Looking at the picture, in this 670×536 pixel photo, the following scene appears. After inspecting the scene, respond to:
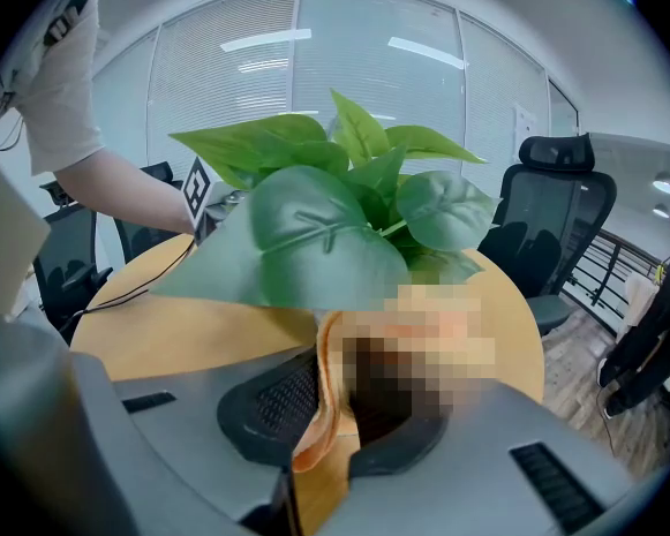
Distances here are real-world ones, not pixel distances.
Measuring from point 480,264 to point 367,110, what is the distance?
974 mm

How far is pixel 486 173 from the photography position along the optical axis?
92.1 centimetres

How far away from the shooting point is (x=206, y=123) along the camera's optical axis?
0.711 m

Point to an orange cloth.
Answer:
(318,419)

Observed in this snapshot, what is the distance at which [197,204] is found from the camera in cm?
14.6

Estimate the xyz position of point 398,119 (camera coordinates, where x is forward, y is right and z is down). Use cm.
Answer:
(77.8, 36.9, -85.5)

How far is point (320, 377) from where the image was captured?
0.314ft

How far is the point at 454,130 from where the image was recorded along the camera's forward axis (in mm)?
793

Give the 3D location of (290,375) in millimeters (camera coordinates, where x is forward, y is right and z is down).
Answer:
(70, -20, 48)

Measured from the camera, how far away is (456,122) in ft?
2.513

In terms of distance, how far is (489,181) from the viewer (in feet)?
3.115

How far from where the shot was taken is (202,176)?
138 mm
